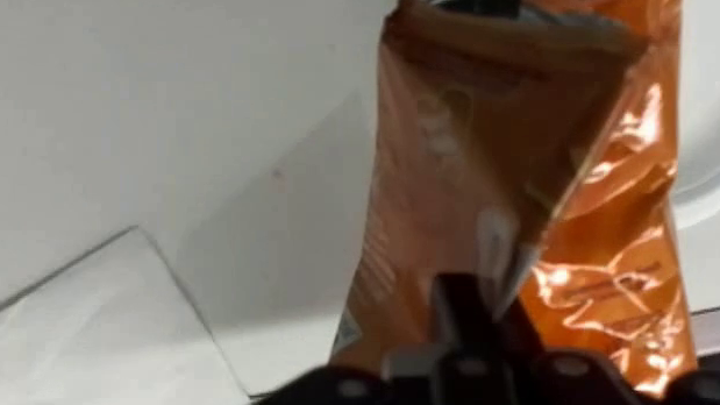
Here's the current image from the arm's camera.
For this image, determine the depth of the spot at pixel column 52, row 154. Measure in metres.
0.253 metres
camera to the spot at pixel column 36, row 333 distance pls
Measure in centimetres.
25.4 centimetres
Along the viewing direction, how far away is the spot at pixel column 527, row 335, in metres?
0.142 metres
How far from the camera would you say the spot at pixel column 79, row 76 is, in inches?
10.0 inches
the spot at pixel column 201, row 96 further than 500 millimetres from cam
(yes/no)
No
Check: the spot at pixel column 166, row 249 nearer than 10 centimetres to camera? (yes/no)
No
